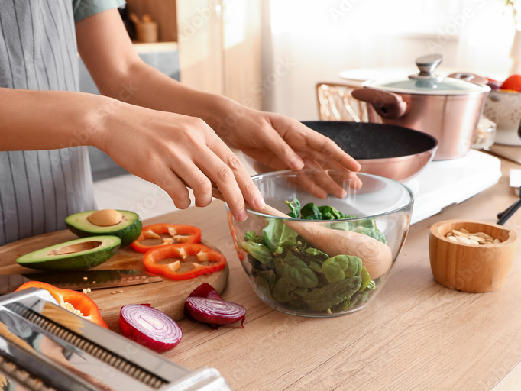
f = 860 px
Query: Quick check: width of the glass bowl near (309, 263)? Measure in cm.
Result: Around 24 centimeters across.
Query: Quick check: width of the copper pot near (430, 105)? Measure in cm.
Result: Around 23 centimeters across.
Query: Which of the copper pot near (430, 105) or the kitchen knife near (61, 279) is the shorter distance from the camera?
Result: The nearer one is the kitchen knife.
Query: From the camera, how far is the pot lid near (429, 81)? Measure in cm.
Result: Somewhere near 154 centimeters.
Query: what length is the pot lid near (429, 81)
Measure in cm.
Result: About 22 centimeters, I think.
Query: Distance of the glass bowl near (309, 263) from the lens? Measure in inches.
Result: The camera is 42 inches from the glass bowl near (309, 263).
